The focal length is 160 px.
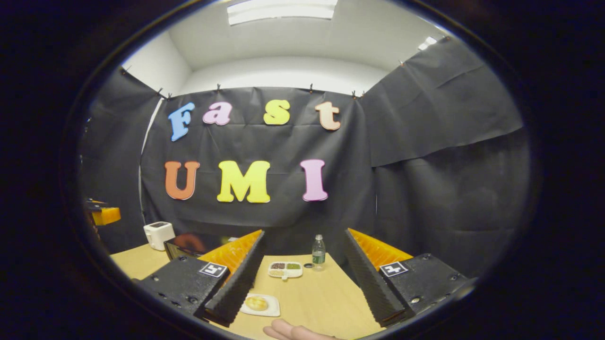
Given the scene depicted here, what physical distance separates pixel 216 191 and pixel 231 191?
0.11 m

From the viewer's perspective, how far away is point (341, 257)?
0.92m

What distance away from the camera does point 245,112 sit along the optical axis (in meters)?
1.01

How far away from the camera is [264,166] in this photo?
97.3 cm

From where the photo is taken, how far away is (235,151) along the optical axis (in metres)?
0.94

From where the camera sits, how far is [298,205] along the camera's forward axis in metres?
0.94

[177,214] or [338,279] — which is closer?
[338,279]

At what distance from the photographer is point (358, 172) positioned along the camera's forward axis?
103.8cm

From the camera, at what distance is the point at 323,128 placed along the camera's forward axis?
108.0 centimetres

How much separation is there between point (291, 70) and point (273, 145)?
109.0cm

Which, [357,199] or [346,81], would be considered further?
[346,81]

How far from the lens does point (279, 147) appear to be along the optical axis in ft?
3.35

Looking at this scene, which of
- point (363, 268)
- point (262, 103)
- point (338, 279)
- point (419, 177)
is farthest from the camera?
point (262, 103)

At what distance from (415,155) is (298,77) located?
4.373 feet

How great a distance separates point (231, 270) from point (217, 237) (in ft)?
3.18

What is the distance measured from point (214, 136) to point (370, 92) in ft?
4.24

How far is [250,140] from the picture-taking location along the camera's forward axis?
3.215 ft

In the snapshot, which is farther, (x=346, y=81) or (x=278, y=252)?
(x=346, y=81)

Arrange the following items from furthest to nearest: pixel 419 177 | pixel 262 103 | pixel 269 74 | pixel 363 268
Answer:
pixel 269 74, pixel 262 103, pixel 419 177, pixel 363 268

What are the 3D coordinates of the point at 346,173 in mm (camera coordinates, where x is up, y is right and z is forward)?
(-1, 305, 1043)

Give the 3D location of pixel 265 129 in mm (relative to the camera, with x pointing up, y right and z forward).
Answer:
(355, -269, 1019)

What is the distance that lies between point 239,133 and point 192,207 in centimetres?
67.6

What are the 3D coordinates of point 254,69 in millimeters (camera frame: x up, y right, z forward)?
(1309, -542, 1248)
